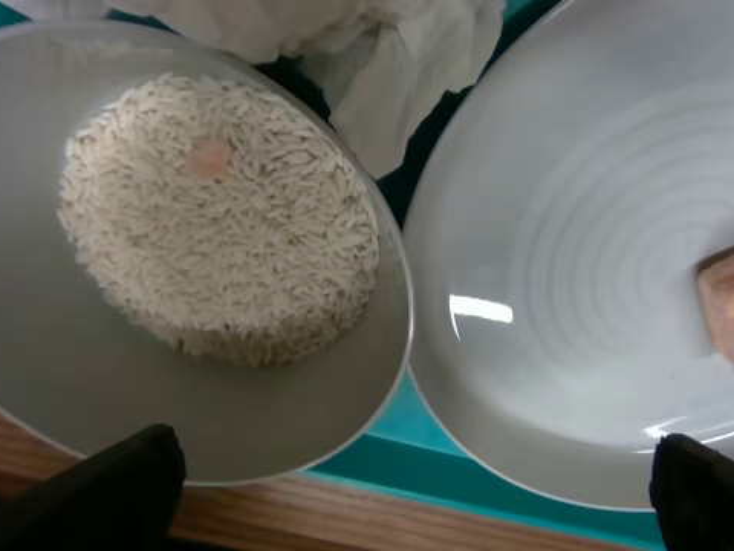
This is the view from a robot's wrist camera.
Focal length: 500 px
[request] Swiping the rice away from the gripper: right or left, from the camera's view?
Options: right | left
[reply] left
[request] Would you be wrong to say the plate at <673, 123> is in neither the centre nor the left of the picture?
Options: yes | no
[reply] no
